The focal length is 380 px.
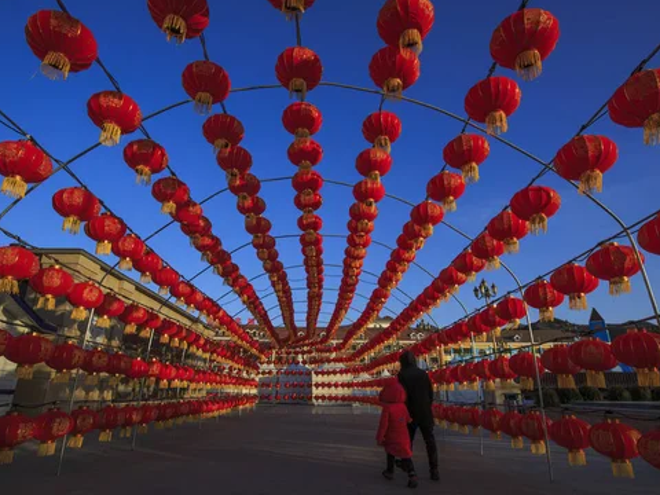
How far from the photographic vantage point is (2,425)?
215 inches

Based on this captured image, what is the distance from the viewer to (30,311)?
10.9 metres

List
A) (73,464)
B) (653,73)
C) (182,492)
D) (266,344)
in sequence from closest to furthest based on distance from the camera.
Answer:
(653,73) < (182,492) < (73,464) < (266,344)

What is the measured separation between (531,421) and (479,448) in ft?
13.2

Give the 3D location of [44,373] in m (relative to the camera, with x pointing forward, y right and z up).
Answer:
(12.64, -9.85, -4.33)

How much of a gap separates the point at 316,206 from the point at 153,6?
219 inches

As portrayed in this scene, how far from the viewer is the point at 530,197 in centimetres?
574

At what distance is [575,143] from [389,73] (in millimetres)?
2398

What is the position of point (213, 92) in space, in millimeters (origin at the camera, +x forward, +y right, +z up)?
(4985, -1571, 2086)

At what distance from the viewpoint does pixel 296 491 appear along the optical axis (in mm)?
5396

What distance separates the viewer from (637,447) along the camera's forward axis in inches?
172

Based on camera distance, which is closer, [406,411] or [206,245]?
[406,411]

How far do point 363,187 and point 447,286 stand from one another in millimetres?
4856

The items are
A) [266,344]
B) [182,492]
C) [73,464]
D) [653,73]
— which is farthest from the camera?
[266,344]

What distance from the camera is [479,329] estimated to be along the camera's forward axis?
1009 cm

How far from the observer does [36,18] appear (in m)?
3.65

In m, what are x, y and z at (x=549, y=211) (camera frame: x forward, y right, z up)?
(5.92, 3.34, 0.56)

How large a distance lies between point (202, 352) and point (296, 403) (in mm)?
21321

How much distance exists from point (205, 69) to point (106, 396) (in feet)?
51.1

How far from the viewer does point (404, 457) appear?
5.69 metres

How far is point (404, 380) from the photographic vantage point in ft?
21.6

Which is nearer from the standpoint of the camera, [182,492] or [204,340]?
[182,492]

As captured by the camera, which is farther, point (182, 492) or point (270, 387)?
point (270, 387)
